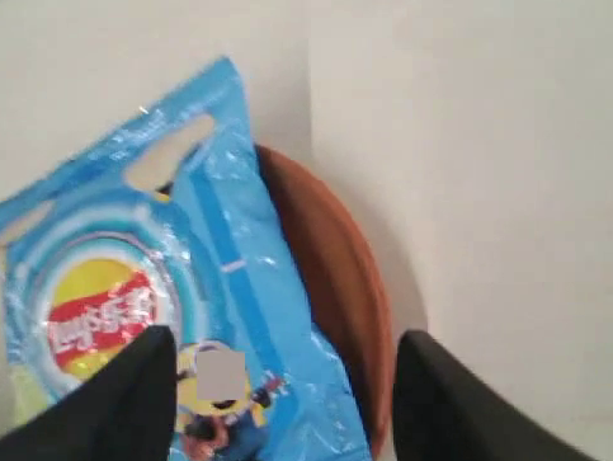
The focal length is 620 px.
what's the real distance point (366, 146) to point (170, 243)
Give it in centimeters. Approximately 7.3 centimeters.
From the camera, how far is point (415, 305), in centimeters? Approximately 19.9 centimeters.
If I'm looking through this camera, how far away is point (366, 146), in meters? Approximately 0.212 meters.
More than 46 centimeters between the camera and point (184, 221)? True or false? False.
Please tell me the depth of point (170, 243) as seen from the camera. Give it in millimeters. Approximately 188 millimeters.
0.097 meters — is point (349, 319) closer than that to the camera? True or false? False.
